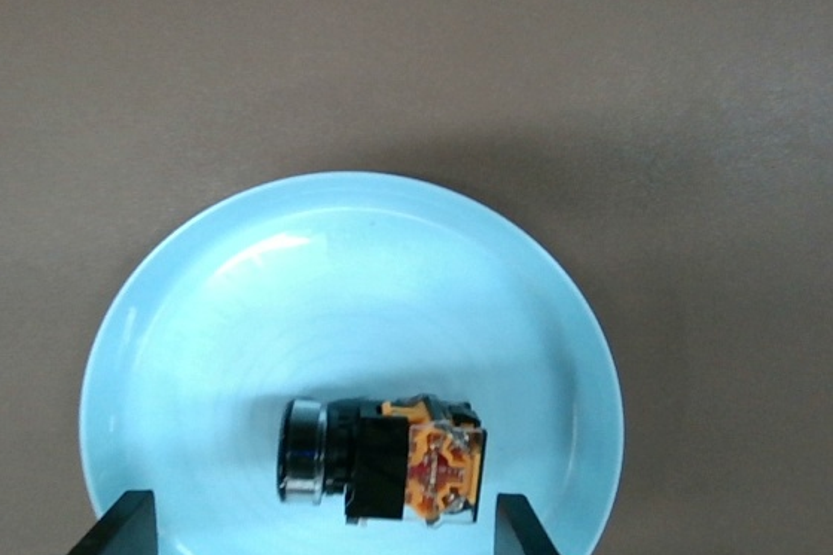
(1) which way to nudge the arm for the orange switch seen at (387, 459), left or right
Reply in plain English.
Solution: Relative to the gripper, the orange switch seen at (387, 459) is on the right.
(2) At which pixel can you see the pale blue plate, and how far away, in millimetres?
Solution: (326, 256), 194 mm
